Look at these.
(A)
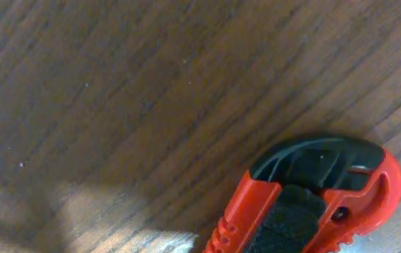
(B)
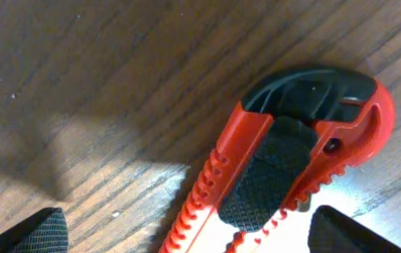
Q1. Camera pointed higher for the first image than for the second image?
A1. yes

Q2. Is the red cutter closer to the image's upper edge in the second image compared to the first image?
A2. yes

